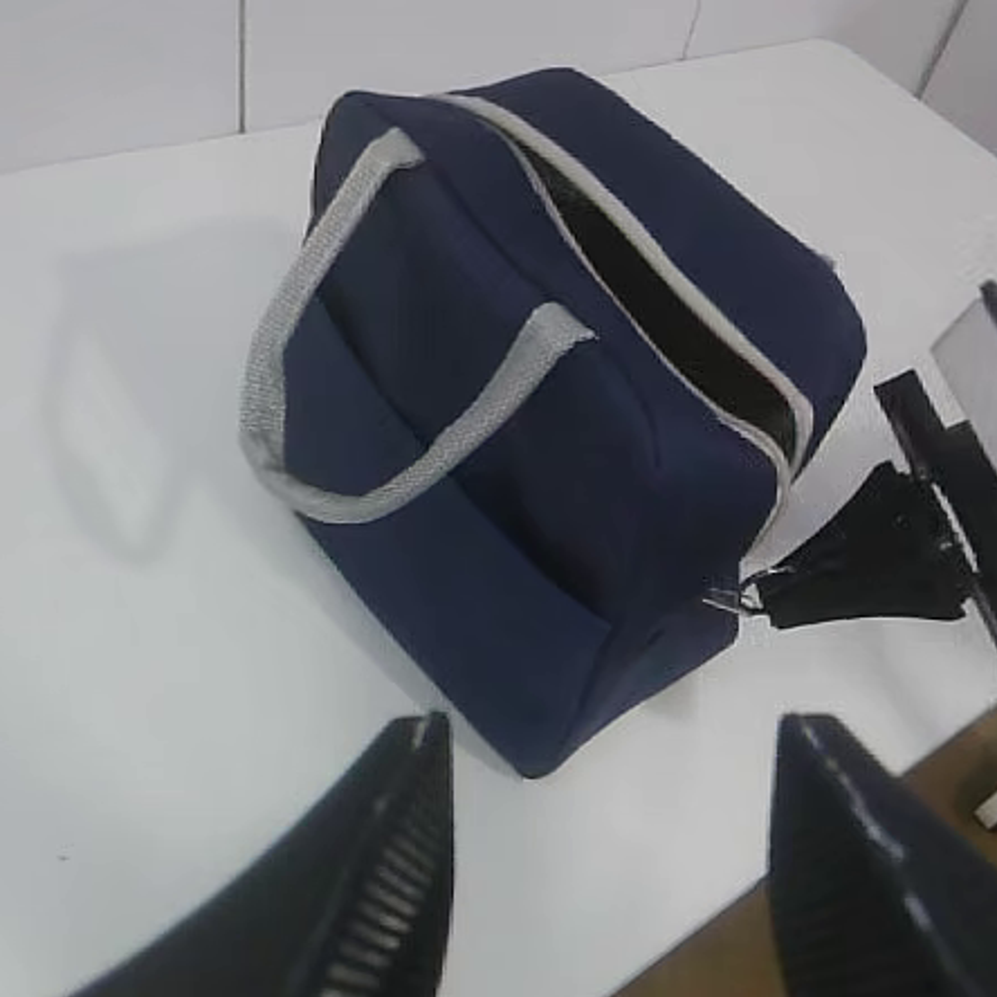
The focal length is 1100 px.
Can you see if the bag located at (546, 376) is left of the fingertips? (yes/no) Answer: yes
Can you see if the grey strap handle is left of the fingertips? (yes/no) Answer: yes
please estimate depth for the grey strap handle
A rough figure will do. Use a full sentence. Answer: The camera depth at the grey strap handle is 36 cm.
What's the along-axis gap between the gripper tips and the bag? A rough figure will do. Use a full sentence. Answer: The axial distance from the jaws to the bag is 27 cm.
